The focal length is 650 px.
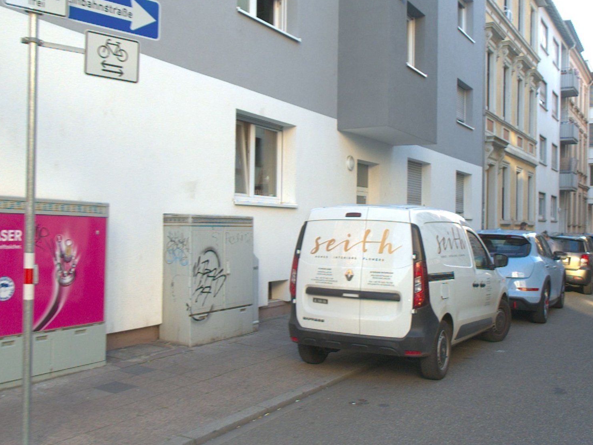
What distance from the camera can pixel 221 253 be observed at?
8.54 metres

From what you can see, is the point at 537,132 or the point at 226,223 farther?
the point at 537,132

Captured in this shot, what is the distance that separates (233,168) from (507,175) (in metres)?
21.8

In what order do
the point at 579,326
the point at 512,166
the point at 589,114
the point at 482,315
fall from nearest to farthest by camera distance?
the point at 482,315 < the point at 579,326 < the point at 512,166 < the point at 589,114

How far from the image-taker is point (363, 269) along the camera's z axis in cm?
672

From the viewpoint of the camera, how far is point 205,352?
7.79 m

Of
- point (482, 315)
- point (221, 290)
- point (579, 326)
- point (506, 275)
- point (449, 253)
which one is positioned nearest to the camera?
point (449, 253)

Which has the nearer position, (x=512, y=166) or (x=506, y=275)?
(x=506, y=275)

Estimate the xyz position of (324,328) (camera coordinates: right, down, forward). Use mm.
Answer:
(296, 1076, 6925)

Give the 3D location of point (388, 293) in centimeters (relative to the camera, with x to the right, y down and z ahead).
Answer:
(93, 68, 650)

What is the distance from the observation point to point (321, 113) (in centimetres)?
1187

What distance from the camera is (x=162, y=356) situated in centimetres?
745

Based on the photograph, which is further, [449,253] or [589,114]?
[589,114]

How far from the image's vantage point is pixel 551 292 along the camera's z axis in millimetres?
11533

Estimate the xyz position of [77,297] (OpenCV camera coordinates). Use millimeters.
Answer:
(-2188, 710, 6539)

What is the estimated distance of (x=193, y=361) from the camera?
24.0ft

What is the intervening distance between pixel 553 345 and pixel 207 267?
188 inches

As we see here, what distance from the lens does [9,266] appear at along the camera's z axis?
5855 millimetres

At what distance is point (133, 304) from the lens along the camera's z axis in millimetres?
7793

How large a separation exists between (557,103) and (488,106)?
48.8 ft

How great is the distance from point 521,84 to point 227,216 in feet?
74.4

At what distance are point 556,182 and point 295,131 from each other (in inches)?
1130

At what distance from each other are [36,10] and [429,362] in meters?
4.74
